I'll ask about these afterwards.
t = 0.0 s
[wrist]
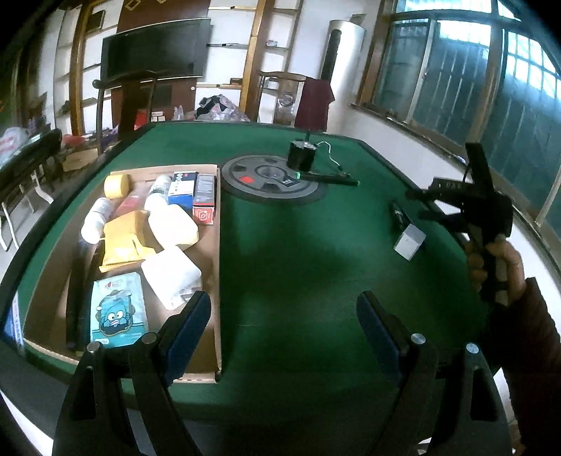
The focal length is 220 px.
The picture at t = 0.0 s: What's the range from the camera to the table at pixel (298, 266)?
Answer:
around 24.7 centimetres
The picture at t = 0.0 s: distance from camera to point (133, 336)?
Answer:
around 12.5 centimetres
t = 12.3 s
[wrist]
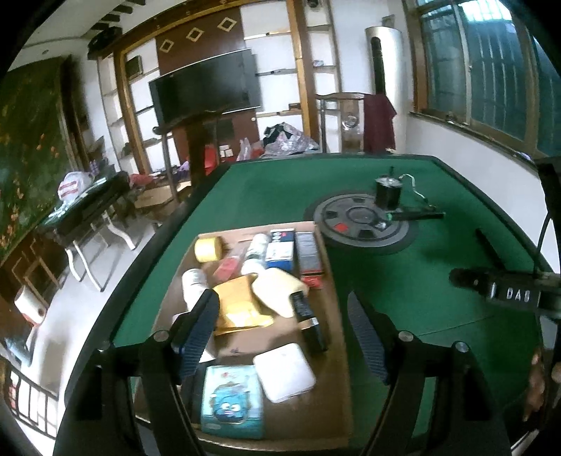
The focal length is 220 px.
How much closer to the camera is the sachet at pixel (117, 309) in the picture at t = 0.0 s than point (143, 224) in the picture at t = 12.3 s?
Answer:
189.8 centimetres
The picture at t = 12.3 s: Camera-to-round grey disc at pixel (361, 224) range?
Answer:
around 37.4 centimetres
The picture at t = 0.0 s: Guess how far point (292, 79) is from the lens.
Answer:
around 107.6 centimetres
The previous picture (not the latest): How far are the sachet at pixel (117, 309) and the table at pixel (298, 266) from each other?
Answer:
around 19.5 centimetres
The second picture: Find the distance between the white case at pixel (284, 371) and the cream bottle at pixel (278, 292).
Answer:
around 9.5 centimetres
